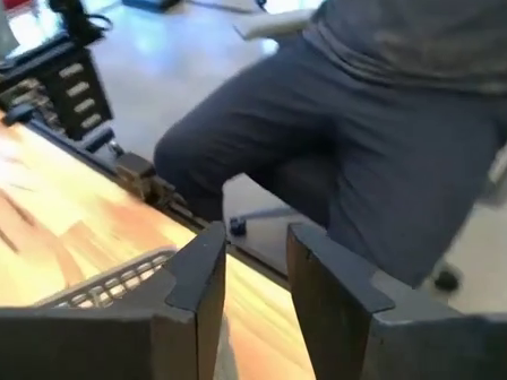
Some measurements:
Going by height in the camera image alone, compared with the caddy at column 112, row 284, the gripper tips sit higher.
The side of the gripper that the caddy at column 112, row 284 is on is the left.
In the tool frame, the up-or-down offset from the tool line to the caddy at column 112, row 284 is 10.1 cm down.
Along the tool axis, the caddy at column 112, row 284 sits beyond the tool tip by 12.0 cm.
